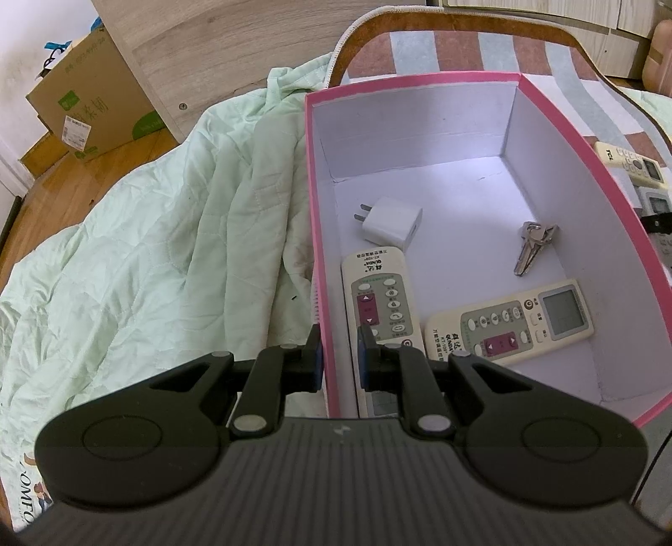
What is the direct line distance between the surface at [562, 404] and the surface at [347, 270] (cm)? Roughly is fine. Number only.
20
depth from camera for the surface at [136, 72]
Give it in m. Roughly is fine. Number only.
0.33
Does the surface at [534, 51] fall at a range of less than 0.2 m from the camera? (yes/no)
No.
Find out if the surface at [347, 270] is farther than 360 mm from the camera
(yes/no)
No.
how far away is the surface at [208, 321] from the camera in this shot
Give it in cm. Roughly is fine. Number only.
27
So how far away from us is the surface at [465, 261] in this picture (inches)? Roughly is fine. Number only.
10
